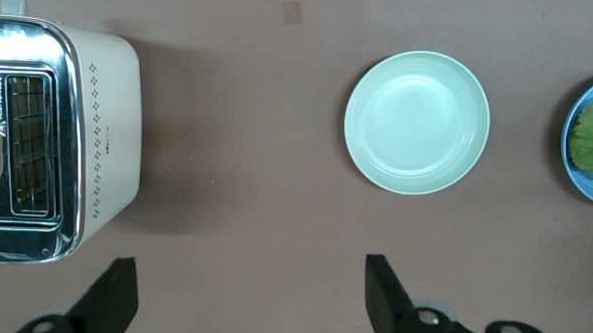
> One statement says the cream plate located at [417, 112] is right of the image centre; another says it is left. Which should be accepted, the second or the first?
the first
> Should a rope on the cream plate located at [417, 112] be pulled rightwards to centre it in the frame?
no
> Moving the toaster located at [62, 85] away from the photo's centre by pushing: which side is the pusher on, right or left?
right
